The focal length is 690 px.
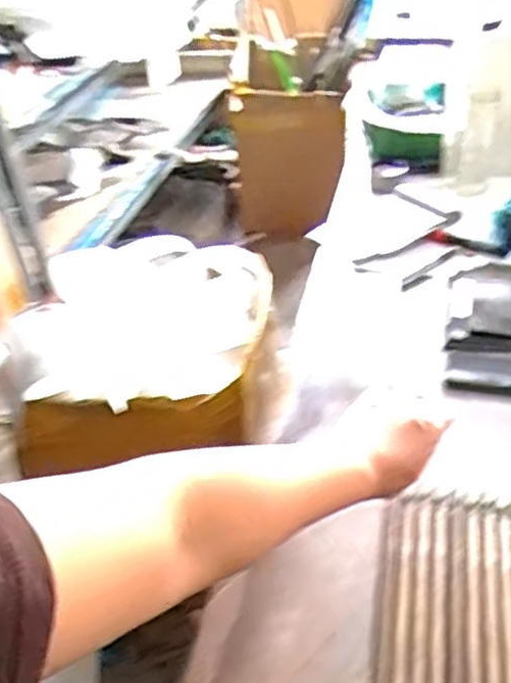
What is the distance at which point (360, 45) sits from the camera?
86.06 inches

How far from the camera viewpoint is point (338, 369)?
0.806 meters

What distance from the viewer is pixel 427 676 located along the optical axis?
19.90 inches

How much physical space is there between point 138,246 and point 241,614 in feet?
3.119

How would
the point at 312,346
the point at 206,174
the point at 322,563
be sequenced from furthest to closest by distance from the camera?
the point at 206,174
the point at 312,346
the point at 322,563

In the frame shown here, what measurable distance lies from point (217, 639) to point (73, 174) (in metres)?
1.382

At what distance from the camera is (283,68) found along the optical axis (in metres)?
2.441

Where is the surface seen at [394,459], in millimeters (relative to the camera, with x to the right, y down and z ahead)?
(106, 90, 510)

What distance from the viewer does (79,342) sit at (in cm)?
123.2

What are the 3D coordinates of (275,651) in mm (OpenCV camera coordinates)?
(16, 252, 540)

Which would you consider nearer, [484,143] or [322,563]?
[322,563]

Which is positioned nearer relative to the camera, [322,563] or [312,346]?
[322,563]

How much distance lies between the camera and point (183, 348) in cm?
123.6

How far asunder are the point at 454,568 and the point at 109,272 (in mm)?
948

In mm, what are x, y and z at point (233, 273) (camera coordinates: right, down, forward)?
(-44, -136, 1411)

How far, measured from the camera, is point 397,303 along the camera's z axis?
91.6 centimetres

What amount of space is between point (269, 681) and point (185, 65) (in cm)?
195.5

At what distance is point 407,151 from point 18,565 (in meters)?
1.161

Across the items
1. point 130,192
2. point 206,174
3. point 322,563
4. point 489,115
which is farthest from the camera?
point 206,174

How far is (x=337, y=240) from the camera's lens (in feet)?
3.409

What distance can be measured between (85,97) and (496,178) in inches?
35.65

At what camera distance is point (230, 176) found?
2.463 m
